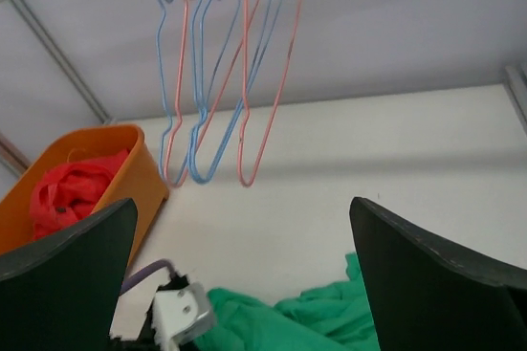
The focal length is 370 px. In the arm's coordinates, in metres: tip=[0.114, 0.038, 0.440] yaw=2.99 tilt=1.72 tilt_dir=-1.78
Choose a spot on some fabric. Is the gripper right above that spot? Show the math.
Fabric: pixel (315, 340)
Going straight down, the gripper lands: below the picture
Offset right in the picture ≈ -0.036 m
Offset up in the picture ≈ 0.101 m
Picture right, in the arm's axes = (cos(yaw), sin(yaw)) = (cos(2.99), sin(2.99)) = (-0.989, 0.151)
Picture up, in the arm's axes = (-sin(yaw), cos(yaw)) = (-0.151, -0.989)
Move = offset right × picture right + offset up × picture up = -0.036 × (-0.989, 0.151) + 0.101 × (-0.151, -0.989) = (0.020, -0.105) m
Goal = tip + move = (0.114, 0.038) + (0.020, -0.105) = (0.134, -0.067) m
Length of the move = √(0.020² + (-0.105)²) = 0.107 m
Lined up (within 0.02 m)? 0.107 ≥ 0.02, so no
